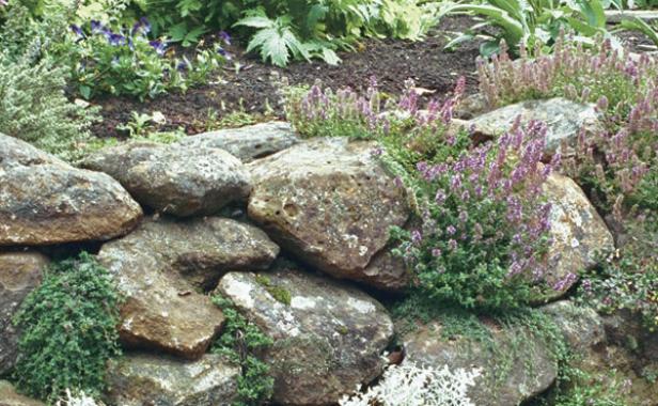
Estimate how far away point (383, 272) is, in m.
4.398
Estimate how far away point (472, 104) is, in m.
5.902
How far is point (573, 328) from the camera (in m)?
4.609
